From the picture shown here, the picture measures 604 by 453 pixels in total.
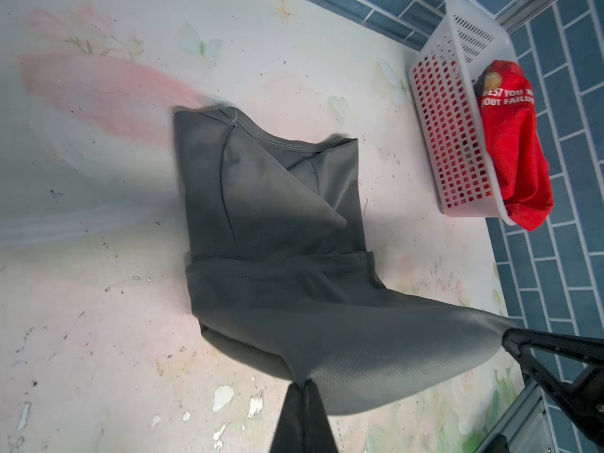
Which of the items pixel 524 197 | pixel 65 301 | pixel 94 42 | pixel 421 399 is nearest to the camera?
pixel 65 301

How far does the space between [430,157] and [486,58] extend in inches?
10.12

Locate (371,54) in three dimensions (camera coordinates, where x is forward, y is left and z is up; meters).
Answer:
(0.483, -0.125, 0.289)

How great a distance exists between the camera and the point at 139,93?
0.251 meters

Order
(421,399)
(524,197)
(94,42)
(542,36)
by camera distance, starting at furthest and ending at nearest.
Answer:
(542,36), (524,197), (421,399), (94,42)

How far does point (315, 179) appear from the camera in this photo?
342 mm

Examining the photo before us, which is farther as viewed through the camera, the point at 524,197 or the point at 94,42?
the point at 524,197

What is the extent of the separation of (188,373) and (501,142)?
19.16 inches

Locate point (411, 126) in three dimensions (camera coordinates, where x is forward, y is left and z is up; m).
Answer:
(0.512, -0.215, 0.180)

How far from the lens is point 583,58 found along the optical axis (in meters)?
0.525

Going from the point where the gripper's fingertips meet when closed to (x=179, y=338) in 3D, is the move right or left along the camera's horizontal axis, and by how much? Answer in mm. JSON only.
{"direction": "left", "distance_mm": 110}

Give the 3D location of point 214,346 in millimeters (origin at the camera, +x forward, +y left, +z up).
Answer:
(229, 81, -105)

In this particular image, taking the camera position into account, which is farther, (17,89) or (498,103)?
(498,103)

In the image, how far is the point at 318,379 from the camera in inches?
4.07

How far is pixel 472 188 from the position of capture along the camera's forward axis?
0.432 m

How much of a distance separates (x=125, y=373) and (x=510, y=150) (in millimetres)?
535

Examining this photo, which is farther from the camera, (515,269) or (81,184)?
(515,269)

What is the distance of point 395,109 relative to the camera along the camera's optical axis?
0.491 m

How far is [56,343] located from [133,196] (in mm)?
119

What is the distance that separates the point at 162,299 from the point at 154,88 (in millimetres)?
192

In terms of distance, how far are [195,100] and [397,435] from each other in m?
0.469

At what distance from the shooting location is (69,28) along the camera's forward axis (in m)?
0.232

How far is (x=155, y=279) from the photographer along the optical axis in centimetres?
22.3

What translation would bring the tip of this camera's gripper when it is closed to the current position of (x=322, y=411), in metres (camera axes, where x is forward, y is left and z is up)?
(-0.018, -0.007, 0.006)

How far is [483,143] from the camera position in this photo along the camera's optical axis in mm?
399

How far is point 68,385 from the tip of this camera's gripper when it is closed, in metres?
0.200

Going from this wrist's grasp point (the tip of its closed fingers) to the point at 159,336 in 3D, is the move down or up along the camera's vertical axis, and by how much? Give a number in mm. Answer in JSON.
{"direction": "down", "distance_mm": 33}
